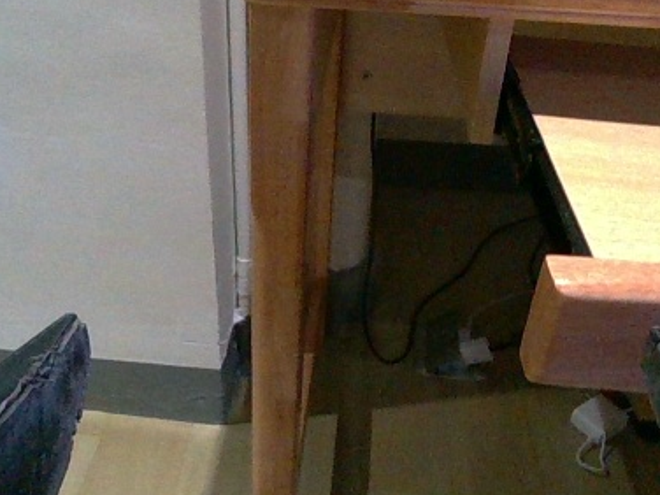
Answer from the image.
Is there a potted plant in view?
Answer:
No, there isn't.
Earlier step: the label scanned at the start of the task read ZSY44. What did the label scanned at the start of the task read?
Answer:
ZSY44
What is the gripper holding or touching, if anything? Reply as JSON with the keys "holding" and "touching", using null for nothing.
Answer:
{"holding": null, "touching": null}
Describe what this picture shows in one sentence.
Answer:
A wooden desk with an open drawer stands beside a white wall, with cables and white plug-like items on the shadowed floor beneath it and dark gripper fingers at the edges of the view.
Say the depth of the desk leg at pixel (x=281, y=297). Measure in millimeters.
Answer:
497
